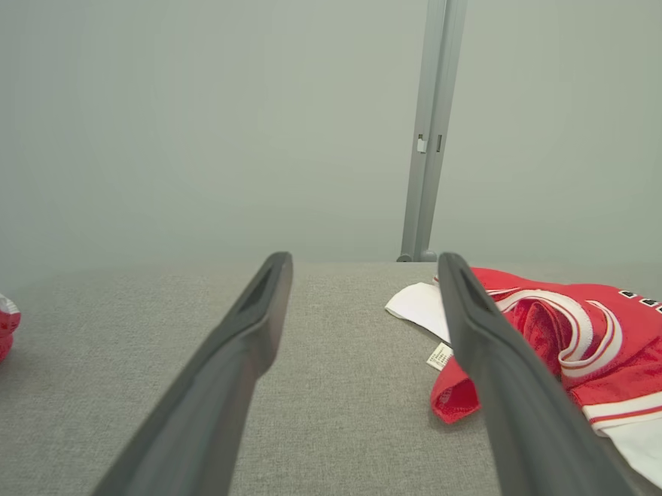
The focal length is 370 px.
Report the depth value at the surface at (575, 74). 69 cm
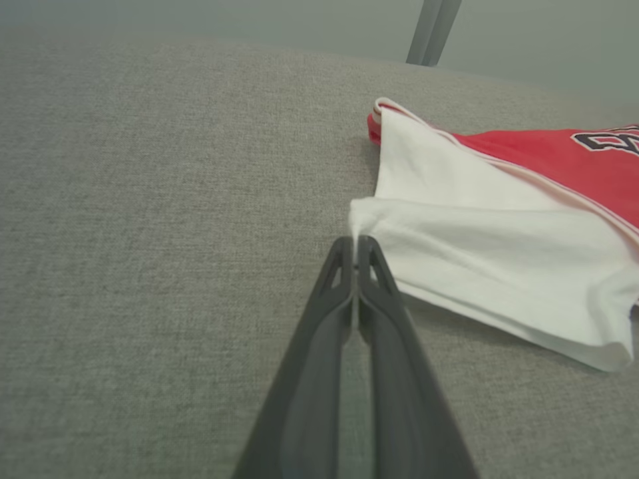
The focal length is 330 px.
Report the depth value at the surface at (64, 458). 9 cm
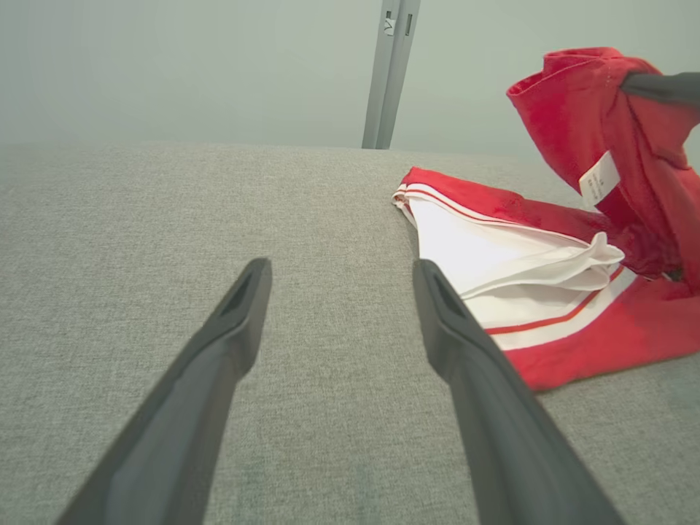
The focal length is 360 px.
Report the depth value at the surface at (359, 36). 63 cm
